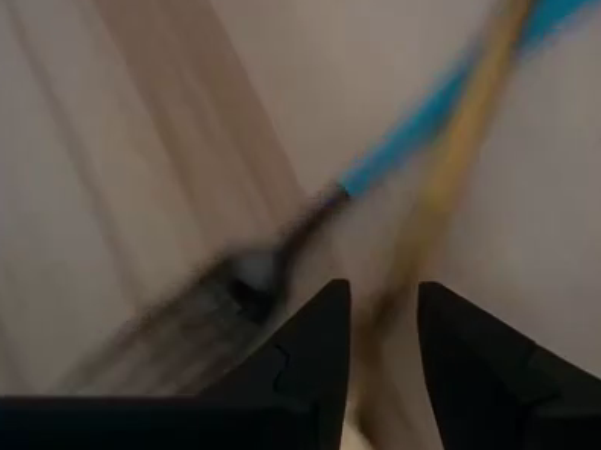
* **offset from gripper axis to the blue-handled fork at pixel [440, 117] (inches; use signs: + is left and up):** -0.5, 1.5
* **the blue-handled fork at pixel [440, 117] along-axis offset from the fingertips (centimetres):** 2.5
